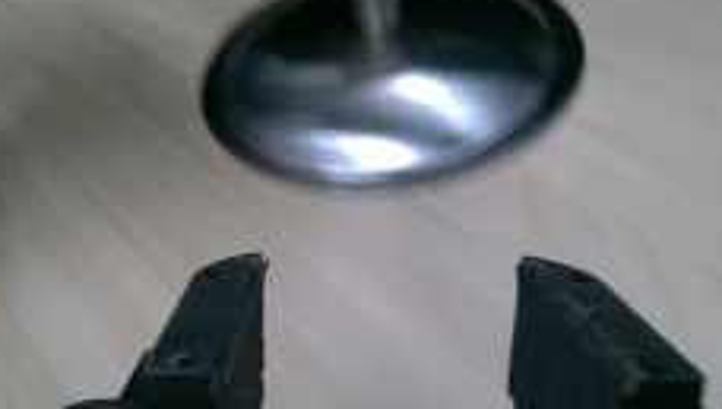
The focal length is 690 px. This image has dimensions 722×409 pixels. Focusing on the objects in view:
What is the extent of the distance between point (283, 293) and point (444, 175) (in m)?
0.067

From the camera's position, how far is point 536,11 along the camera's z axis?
0.927 feet

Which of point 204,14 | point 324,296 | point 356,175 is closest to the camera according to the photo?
point 324,296

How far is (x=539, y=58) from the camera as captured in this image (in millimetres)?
262

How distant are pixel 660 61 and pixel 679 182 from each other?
0.062 metres

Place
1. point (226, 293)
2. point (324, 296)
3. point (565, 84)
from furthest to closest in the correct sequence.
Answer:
point (565, 84)
point (324, 296)
point (226, 293)

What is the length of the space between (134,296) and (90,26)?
0.176m

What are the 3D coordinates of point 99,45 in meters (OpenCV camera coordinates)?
(-0.121, -0.073, 0.317)

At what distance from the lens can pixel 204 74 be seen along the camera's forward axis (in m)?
0.285

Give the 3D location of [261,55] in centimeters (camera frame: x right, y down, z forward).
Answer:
(-4.1, -6.0, 28.3)

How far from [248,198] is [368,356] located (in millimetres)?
77

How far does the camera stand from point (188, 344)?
7.2cm

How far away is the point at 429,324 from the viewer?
0.627ft

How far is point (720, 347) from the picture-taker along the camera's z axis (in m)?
0.177

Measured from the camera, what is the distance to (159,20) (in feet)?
1.068

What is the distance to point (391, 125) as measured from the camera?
24.7cm

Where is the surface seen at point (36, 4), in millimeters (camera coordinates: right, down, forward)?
(-168, -103, 353)

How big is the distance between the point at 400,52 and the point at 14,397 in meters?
0.182

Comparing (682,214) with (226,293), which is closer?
(226,293)

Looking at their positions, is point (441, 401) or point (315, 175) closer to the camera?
point (441, 401)

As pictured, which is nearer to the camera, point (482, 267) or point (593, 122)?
point (482, 267)

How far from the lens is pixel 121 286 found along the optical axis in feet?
0.700
